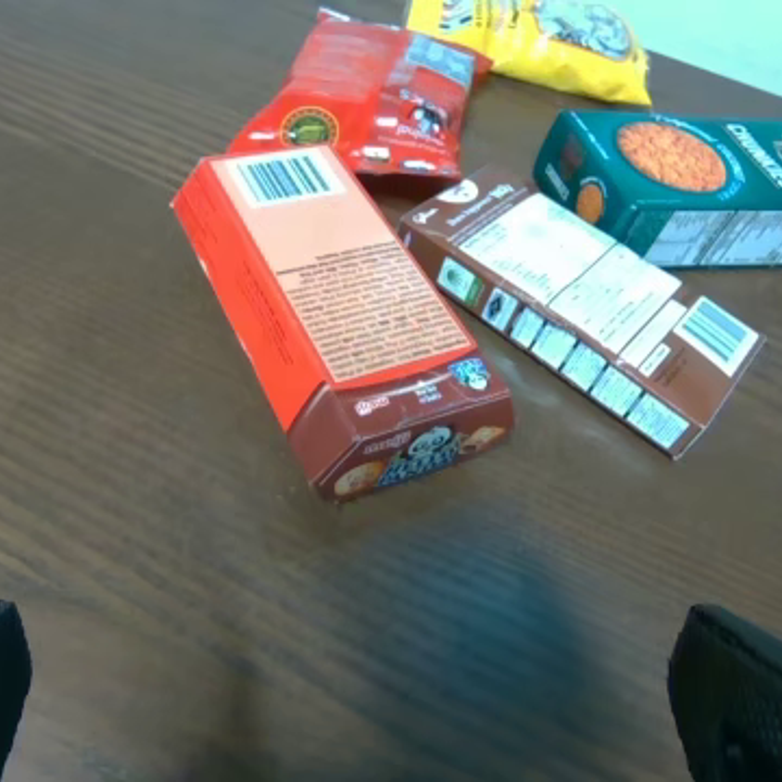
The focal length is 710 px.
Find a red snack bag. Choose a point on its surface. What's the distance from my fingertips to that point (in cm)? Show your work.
Where the fingertips would meet: at (337, 641), depth ~ 9.5 cm
Red snack bag: at (370, 98), depth ~ 35.1 cm
Ahead = object depth - fingertip depth = 35.1 - 9.5 = 25.6 cm
Right of the fingertips ~ 1.4 cm
Down from the fingertips ~ -18.0 cm
Distance = sqrt(ahead**2 + right**2 + down**2) = sqrt(25.6**2 + 1.4**2 + (-18.0)**2) = 31.3 cm
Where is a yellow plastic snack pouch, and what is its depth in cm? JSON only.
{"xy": [559, 44], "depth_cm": 43.3}
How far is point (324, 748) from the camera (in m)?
0.194
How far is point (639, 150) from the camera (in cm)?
34.0
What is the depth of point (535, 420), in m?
0.280
